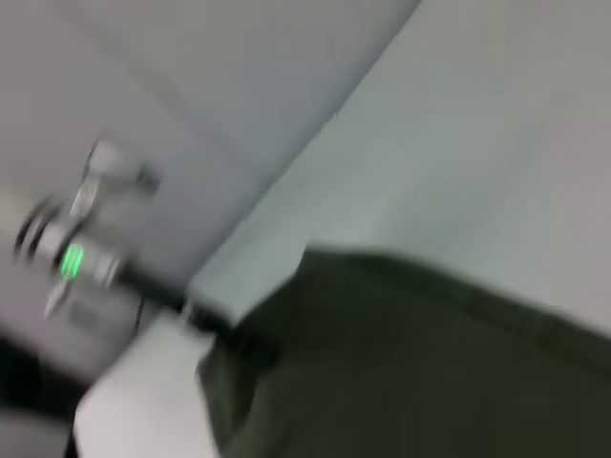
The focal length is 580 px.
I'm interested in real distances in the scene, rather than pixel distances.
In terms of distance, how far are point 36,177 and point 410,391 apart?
22.99 inches

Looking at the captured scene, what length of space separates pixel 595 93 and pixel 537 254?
0.165 m

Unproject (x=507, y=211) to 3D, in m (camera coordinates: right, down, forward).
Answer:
(0.153, -0.015, 0.454)

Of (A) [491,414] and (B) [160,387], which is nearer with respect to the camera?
(A) [491,414]

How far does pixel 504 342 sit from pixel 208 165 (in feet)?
1.868

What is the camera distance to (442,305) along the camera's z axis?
1.399ft

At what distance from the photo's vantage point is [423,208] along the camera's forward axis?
53.7cm

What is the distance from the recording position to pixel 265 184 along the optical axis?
2.885 ft

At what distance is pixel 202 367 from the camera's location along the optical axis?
0.610 meters

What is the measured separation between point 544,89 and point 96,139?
553 millimetres

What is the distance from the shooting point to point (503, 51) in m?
0.633

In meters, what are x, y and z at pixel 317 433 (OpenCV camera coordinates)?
(0.004, 0.147, 0.420)

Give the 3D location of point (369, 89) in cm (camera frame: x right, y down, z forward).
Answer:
(8.5, -20.4, 83.8)

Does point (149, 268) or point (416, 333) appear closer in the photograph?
point (416, 333)

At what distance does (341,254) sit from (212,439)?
0.687 feet

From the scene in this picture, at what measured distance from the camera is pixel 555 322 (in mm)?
353

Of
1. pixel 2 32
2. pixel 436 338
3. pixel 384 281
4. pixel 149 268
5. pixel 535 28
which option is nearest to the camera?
pixel 436 338

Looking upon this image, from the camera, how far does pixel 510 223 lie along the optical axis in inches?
17.36

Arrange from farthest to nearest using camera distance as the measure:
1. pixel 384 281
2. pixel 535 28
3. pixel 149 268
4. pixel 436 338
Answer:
pixel 149 268, pixel 535 28, pixel 384 281, pixel 436 338

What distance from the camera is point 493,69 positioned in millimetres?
623

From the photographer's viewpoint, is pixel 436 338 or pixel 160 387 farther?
pixel 160 387

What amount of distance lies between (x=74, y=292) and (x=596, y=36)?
685 millimetres

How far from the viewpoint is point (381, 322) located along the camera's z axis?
0.458m
